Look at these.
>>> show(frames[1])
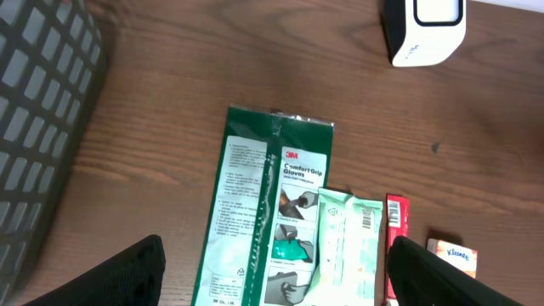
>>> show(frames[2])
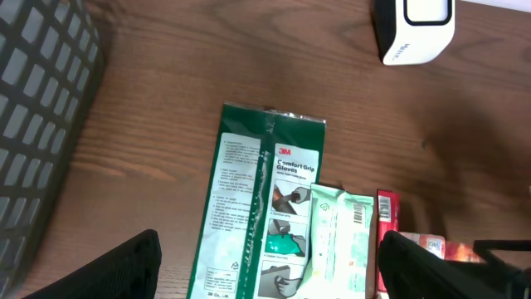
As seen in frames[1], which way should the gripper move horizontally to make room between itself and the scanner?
left

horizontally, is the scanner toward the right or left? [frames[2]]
right

